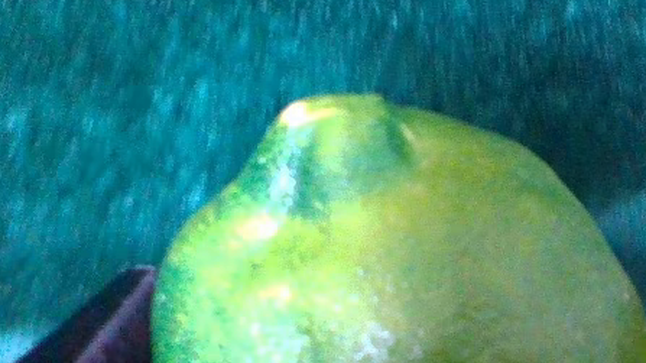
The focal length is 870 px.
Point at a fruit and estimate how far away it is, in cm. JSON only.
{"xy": [396, 288], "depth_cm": 8.8}
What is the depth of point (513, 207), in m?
0.098
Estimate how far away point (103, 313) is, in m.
0.098
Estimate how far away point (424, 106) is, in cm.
20.0
